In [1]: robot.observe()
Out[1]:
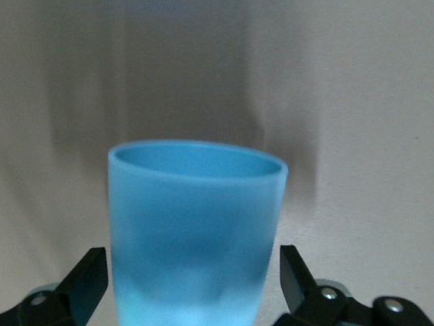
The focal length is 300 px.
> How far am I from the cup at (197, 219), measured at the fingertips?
62 millimetres.
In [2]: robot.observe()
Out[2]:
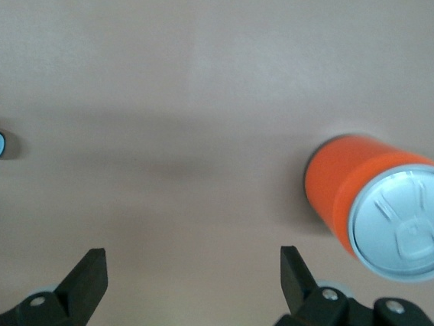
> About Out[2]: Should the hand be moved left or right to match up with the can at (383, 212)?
Right.
